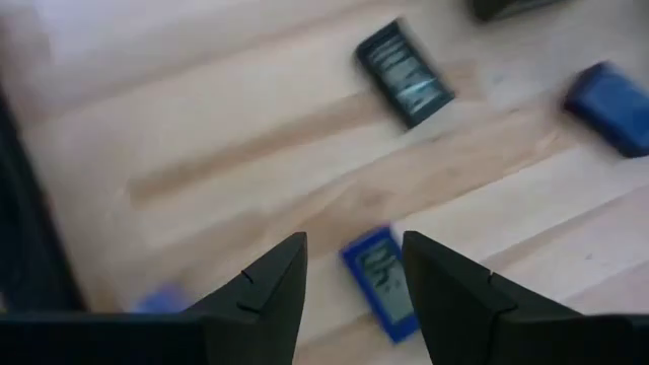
> Please tell me the depth of the small blue packet at column 381, row 284 as seen from the camera. I need it in centimetres.
19.4 cm
> Please tell me the depth of the blue block as seen from the camera. I need it in centimetres.
20.9 cm
> Please tell me the depth of the dark teal-faced packet at column 405, row 73 as seen from the camera. I need it in centimetres.
20.0 cm
> Next: overall length of the dark teal-faced packet at column 405, row 73. I need it in centimetres.
6.1 cm
> check: width of the dark teal-faced packet at column 405, row 73 < 8 cm? (Y/N)
Y
> how far away is the small blue packet at column 381, row 284 from the blue block at column 608, row 93
I need it in centimetres.
19.0 cm
